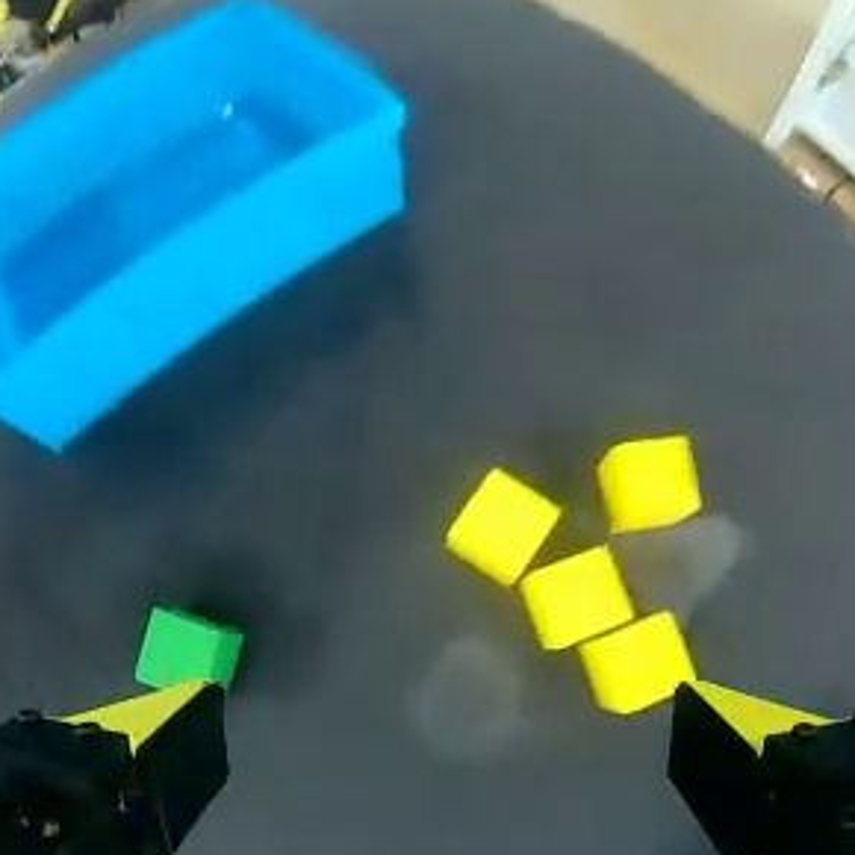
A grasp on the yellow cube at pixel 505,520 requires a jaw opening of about 3 cm.
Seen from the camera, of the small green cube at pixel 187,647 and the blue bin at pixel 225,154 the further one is the blue bin.
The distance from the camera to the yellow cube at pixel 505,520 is 22 cm.
